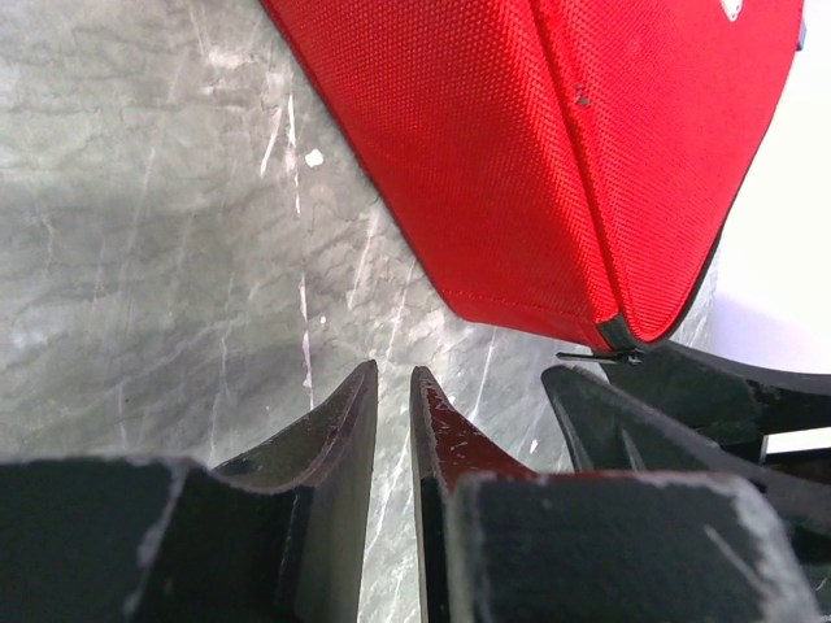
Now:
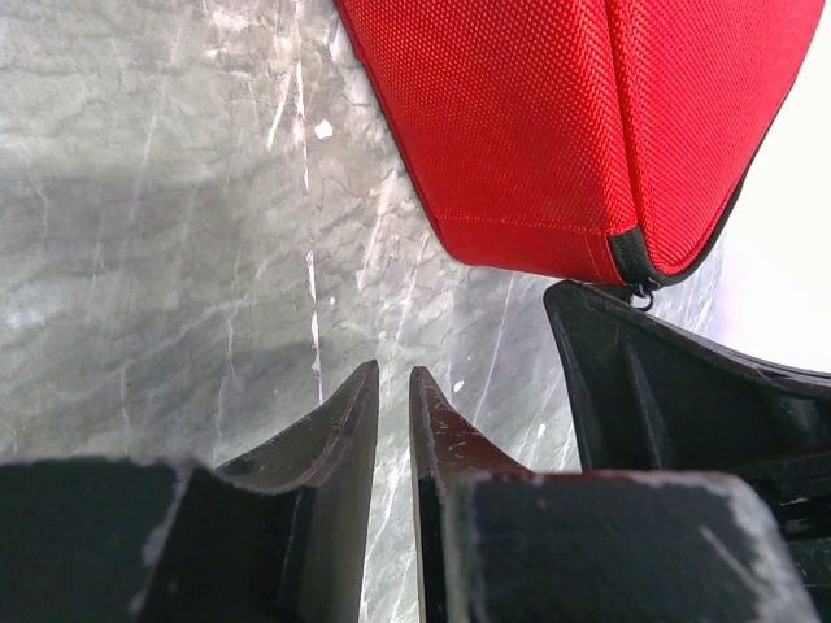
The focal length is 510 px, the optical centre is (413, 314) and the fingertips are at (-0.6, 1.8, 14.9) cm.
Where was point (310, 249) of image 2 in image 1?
[302, 271]
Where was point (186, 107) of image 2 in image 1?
[183, 140]
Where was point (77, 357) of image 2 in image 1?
[77, 375]
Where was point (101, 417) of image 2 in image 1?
[100, 432]
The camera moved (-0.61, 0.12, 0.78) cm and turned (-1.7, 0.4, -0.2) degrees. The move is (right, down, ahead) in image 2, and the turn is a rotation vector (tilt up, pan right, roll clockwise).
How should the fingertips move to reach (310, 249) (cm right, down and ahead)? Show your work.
Match in image 1: (302, 271)
Lens distortion: small
With the camera's turn undone = (302, 271) rotated by (1.7, -0.4, 0.2) degrees = (298, 255)
Shift in x = 298 − 310 = -12 px
Pixels from centre = 298 − 413 = -115 px
Depth = (focal length × move right − pixels from centre × move ahead) / shift = (510 × (-0.61) − (-115) × 0.78) / (-12) = (-311.1 − (-89.7)) / (-12) = -221.4 / (-12) = 18.4 cm
Right of the camera = (x − centre x) × depth / focal length = (310 − 413) × 18.4 / 510 = -3.7 cm
Down from the camera = (y − centre y) × depth / focal length = (249 − 314) × 18.4 / 510 = -2.3 cm
Offset = (right, down, depth) − fingertips = (-3.7, -2.3, 18.4) − (-0.6, 1.8, 14.9) = (-3.1, -4.1, 3.5) cm
Between the fingers? no
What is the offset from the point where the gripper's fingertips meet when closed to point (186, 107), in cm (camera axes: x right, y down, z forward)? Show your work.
Match in image 1: (183, 140)
Lens distortion: small
With the camera's turn undone = (183, 140) rotated by (1.7, -0.4, 0.2) degrees = (177, 122)
Shift in y = 122 − 107 = 15 px
Pixels from centre = 122 − 314 = -192 px
Depth = (focal length × move down − pixels from centre × move ahead) / shift = (510 × 0.12 − (-192) × 0.78) / 15 = (61.2 − (-149.76)) / 15 = 210.96 / 15 = 14.1 cm
Right of the camera = (x − centre x) × depth / focal length = (186 − 413) × 14.1 / 510 = -6.3 cm
Down from the camera = (y − centre y) × depth / focal length = (107 − 314) × 14.1 / 510 = -5.7 cm
Offset = (right, down, depth) − fingertips = (-6.3, -5.7, 14.1) − (-0.6, 1.8, 14.9) = (-5.7, -7.5, -0.8) cm
Between the fingers? no
